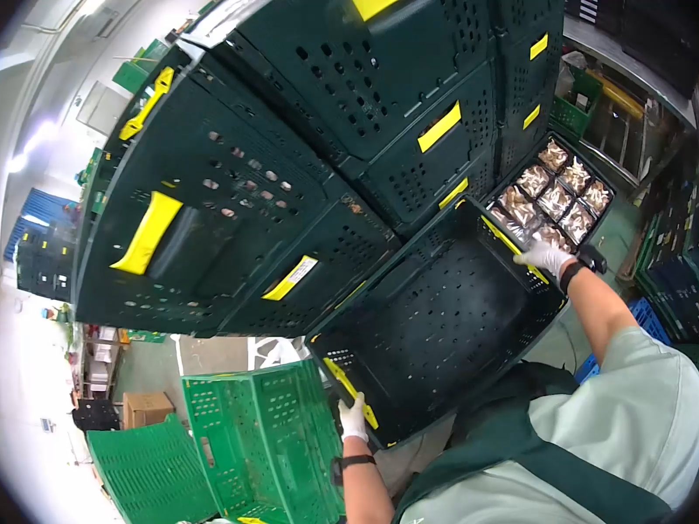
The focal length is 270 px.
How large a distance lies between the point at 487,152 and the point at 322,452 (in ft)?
3.363

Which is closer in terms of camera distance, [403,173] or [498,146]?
[403,173]

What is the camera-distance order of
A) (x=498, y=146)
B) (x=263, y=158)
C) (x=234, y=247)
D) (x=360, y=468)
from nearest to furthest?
(x=263, y=158) → (x=234, y=247) → (x=360, y=468) → (x=498, y=146)

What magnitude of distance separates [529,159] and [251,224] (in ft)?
3.397

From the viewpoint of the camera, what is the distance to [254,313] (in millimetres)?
509

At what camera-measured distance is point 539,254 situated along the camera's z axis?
0.457 meters

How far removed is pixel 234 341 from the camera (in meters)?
1.823

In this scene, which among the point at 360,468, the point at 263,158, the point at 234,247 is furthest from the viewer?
the point at 360,468

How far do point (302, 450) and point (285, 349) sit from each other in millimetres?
983

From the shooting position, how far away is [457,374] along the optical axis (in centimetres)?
80.1

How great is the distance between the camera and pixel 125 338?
2732 mm

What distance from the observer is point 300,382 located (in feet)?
2.441

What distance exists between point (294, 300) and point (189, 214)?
33.0 centimetres

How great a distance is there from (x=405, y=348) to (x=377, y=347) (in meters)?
0.102

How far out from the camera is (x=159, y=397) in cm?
220.7

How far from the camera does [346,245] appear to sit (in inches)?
20.58

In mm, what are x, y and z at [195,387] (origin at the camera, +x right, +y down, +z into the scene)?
(-550, 451, 768)

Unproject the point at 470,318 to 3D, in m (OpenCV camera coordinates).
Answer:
(0.405, 0.190, 0.823)

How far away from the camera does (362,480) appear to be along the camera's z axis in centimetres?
39.0

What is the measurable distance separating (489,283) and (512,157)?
0.446 metres

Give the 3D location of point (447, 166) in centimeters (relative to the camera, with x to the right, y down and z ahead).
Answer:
(22.6, -22.0, 56.4)

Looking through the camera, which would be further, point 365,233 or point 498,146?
point 498,146
